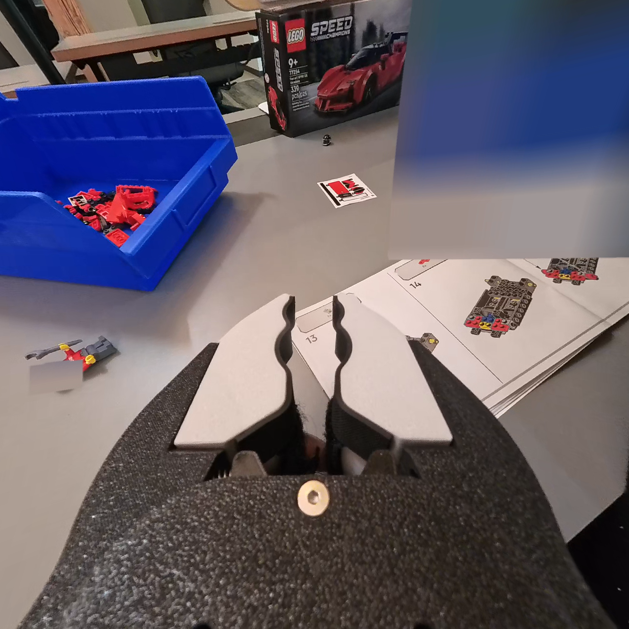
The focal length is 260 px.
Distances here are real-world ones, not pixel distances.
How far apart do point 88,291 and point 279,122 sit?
39.5cm

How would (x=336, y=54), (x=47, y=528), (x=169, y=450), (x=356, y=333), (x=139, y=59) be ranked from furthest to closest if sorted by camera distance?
(x=139, y=59) → (x=336, y=54) → (x=47, y=528) → (x=356, y=333) → (x=169, y=450)

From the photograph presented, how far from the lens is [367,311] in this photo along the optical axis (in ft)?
0.366

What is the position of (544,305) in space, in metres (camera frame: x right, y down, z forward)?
(0.169, -0.007, 0.194)

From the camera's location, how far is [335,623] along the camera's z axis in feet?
0.120

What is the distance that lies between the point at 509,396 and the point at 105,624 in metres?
0.191

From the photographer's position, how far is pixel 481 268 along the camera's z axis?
0.223m

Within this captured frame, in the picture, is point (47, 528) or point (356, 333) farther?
point (47, 528)

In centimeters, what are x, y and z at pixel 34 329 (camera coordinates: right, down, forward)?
(-23.7, 1.3, 22.3)

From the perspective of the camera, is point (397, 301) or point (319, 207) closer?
point (397, 301)

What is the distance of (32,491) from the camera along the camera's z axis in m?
0.148

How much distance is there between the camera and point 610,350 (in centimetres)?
17.3

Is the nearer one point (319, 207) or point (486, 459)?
point (486, 459)

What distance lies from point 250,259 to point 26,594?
0.240m

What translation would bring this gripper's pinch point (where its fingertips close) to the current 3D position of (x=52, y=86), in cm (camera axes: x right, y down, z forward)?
(-29.7, -25.0, 15.5)

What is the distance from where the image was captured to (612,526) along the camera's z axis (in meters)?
0.121

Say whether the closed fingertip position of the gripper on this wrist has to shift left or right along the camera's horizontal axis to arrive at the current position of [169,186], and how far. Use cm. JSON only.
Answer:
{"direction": "left", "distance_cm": 19.0}

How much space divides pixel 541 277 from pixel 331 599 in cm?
25.8

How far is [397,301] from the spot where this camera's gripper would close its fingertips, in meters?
0.093

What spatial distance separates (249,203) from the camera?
12.87 inches

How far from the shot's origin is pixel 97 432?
0.165m

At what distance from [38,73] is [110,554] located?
2.165m

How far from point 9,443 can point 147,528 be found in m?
0.206

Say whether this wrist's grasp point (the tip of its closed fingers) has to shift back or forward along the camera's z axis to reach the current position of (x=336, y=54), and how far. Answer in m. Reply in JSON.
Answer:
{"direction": "forward", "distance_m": 0.252}

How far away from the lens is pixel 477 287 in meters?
0.210

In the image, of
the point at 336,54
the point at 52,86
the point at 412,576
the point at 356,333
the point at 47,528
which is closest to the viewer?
the point at 412,576

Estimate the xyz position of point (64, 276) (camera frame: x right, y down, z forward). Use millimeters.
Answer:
(-228, -35, 240)
